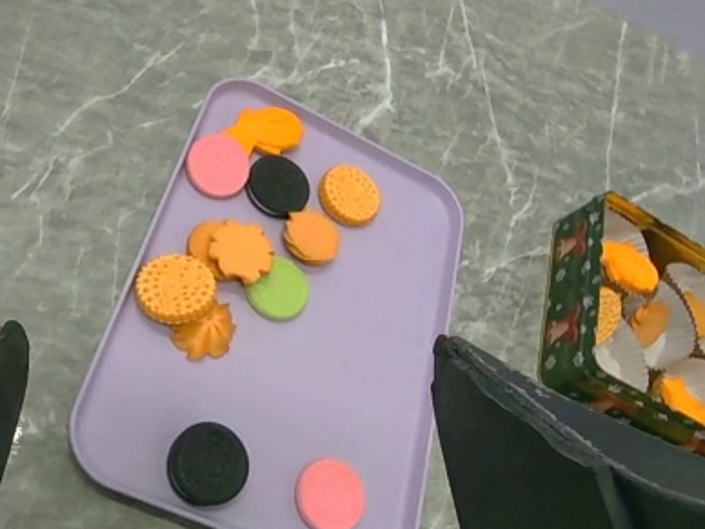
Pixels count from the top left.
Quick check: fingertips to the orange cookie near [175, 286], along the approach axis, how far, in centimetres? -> About 17.8 centimetres.
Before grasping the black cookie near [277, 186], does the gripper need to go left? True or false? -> False.
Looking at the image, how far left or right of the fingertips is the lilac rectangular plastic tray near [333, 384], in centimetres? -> Right by 5.4 centimetres.
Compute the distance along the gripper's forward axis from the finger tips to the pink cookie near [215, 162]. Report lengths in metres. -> About 0.280 metres.
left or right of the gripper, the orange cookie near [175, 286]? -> Left.
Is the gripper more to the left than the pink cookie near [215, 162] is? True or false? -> False.
